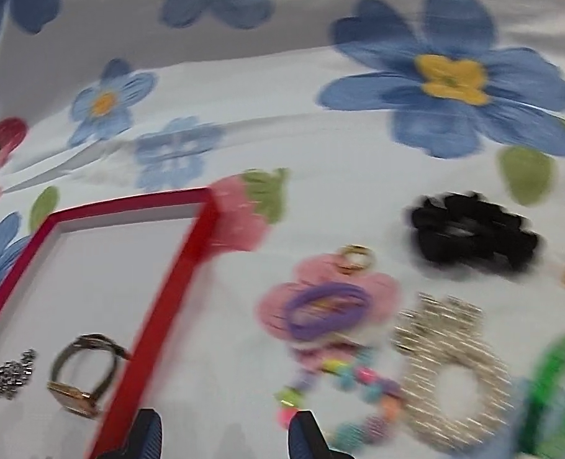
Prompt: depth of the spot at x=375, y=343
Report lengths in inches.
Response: 8 inches

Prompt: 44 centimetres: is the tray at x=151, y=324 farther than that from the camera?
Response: no

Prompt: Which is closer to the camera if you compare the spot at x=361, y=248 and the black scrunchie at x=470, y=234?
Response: the black scrunchie at x=470, y=234

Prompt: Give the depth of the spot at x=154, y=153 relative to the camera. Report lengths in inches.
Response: 16 inches

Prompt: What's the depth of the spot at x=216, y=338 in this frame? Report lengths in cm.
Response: 23 centimetres

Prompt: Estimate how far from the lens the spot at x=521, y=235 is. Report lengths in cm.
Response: 20 centimetres

